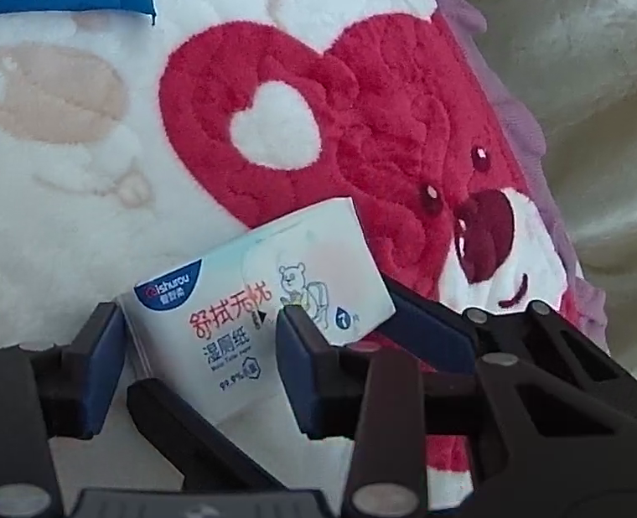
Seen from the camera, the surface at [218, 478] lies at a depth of 13.2 cm.
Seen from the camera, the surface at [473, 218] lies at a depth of 27.1 cm.
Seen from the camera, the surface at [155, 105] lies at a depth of 18.2 cm.
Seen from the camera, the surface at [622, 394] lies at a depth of 17.7 cm.
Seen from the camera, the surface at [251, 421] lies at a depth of 18.0 cm.
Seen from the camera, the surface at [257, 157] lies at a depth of 20.2 cm.
